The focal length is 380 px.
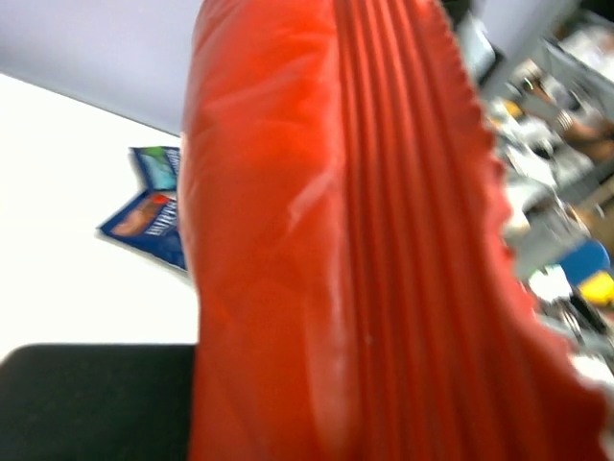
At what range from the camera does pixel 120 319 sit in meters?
0.490

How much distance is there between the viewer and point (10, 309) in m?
0.450

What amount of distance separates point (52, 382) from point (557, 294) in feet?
3.845

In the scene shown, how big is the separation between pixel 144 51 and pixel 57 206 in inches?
14.82

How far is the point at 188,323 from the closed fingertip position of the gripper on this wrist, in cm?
42.0

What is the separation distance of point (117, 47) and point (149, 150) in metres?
0.245

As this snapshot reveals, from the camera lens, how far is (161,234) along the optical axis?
22.72 inches

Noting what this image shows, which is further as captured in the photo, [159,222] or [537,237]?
[537,237]

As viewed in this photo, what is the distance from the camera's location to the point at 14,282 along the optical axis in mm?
472

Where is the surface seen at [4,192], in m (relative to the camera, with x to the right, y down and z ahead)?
(-0.456, -0.062, 0.555)

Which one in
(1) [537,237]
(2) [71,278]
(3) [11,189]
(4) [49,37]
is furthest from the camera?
(1) [537,237]

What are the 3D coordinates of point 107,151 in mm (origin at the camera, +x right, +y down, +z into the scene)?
(-375, -155, 693)

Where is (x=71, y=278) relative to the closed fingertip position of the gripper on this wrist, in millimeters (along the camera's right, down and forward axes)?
(-321, 40, 355)

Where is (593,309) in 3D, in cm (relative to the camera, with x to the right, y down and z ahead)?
(75.1, 19.9, 97.5)

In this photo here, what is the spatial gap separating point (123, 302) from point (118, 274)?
1.87 inches

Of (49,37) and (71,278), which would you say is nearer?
(71,278)

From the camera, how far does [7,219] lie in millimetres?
528

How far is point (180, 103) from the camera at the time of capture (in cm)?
82.2

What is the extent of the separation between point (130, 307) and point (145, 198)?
20.6 centimetres

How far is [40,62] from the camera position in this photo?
0.782 meters

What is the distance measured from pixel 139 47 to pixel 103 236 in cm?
42.1

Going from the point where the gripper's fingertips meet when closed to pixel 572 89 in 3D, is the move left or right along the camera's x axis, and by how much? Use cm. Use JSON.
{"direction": "right", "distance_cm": 61.2}

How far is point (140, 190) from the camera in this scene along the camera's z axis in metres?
0.656

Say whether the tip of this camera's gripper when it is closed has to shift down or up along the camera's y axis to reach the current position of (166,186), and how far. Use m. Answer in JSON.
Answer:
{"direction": "up", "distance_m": 0.101}

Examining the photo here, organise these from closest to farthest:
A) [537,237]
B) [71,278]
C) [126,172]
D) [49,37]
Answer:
[71,278], [126,172], [49,37], [537,237]

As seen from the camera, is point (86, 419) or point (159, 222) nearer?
point (86, 419)

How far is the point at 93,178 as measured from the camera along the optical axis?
25.05 inches
